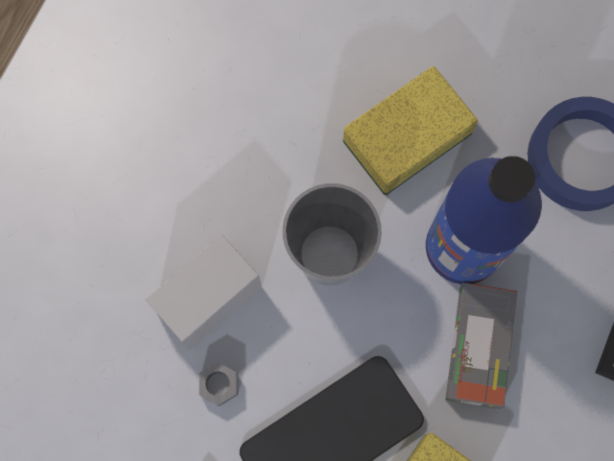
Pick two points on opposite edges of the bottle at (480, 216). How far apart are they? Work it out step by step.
Actual span ≈ 6.5 cm
Edges: (445, 198), (524, 239)
Span in pixels = √((524 − 445)² + (239 − 198)²) = 89 px
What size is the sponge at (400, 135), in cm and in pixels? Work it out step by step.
Actual span ≈ 10.7 cm
Edges: (361, 164), (458, 95)
Span in pixels = √((458 − 361)² + (164 − 95)²) = 119 px
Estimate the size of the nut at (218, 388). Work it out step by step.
Actual span ≈ 3.7 cm
Edges: (218, 362), (218, 405)
Span in pixels = 405 − 362 = 43 px
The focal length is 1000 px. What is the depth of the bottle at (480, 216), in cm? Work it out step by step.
Depth = focal length × actual span ÷ span in pixels = 1000 × 6.5 ÷ 89 = 73.0 cm
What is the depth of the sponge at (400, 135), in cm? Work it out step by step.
Depth = focal length × actual span ÷ span in pixels = 1000 × 10.7 ÷ 119 = 89.9 cm
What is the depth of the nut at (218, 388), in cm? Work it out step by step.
Depth = focal length × actual span ÷ span in pixels = 1000 × 3.7 ÷ 43 = 86.0 cm
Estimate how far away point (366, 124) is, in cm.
89.1
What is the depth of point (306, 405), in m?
0.86
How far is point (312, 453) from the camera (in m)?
0.85
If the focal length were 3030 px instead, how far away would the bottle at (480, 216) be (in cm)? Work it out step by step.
Depth = focal length × actual span ÷ span in pixels = 3030 × 6.5 ÷ 89 = 221.3 cm
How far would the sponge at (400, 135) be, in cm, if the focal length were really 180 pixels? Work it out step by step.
Depth = focal length × actual span ÷ span in pixels = 180 × 10.7 ÷ 119 = 16.2 cm
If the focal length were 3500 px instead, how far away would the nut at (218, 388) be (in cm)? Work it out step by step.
Depth = focal length × actual span ÷ span in pixels = 3500 × 3.7 ÷ 43 = 301.2 cm
